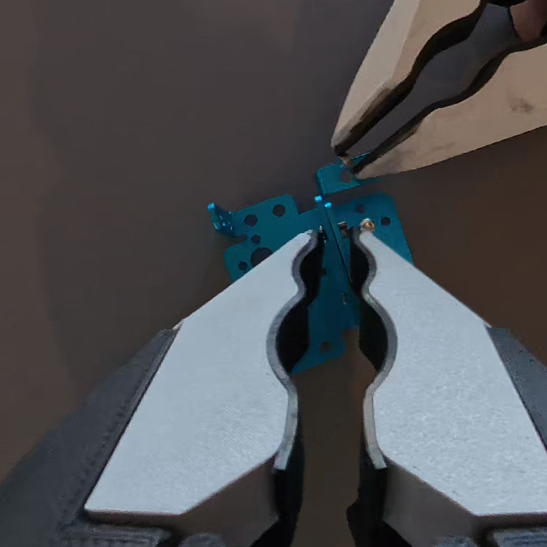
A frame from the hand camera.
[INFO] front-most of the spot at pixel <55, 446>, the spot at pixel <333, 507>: The spot at pixel <55, 446>
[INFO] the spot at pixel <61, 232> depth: 17 centimetres
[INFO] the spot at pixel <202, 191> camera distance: 18 centimetres
